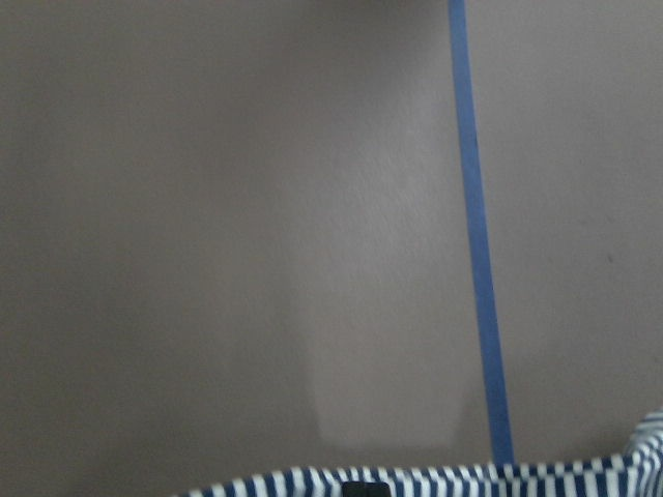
Operator: Please identify which of the spot at <225, 291> and the spot at <456, 166> is nearest the camera.
A. the spot at <225, 291> B. the spot at <456, 166>
Robot: A.
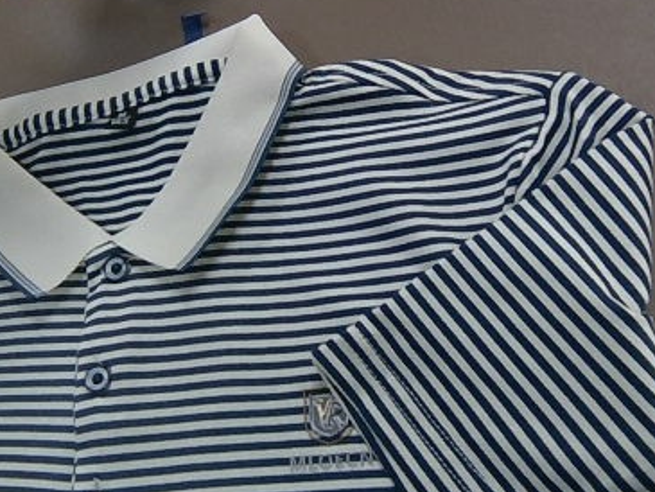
Operator: Please identify which of the spot at <548, 27> and the spot at <569, 300> is nearest the camera.
A. the spot at <548, 27> B. the spot at <569, 300>
Robot: B.
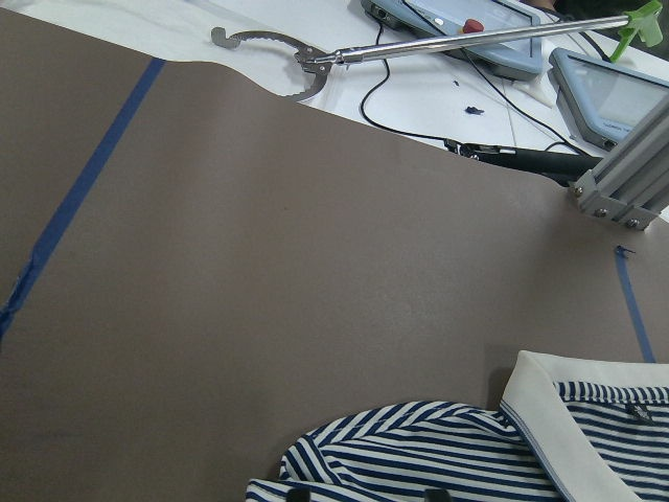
Operator: Please identify which of the spot at <296, 156> and the spot at <432, 436> is nearest the camera.
A. the spot at <296, 156> B. the spot at <432, 436>
Robot: B.
